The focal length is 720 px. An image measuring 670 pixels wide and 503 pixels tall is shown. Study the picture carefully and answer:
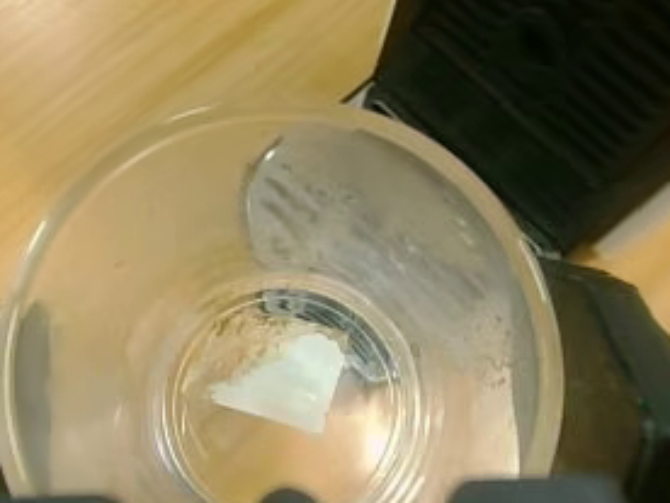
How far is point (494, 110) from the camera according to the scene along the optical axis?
21.4 centimetres

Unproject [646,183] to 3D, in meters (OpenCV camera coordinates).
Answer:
(0.079, -0.016, 0.196)

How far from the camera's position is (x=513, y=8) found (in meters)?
0.18

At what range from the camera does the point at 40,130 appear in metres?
0.25

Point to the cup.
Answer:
(275,324)

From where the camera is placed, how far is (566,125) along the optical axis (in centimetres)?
19.9

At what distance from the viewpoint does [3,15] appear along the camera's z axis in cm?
26.2

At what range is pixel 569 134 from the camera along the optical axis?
0.660 feet

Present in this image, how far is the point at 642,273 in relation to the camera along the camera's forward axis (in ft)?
0.86

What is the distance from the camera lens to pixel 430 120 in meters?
0.24

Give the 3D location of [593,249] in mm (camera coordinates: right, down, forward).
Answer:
(88, 0, 258)
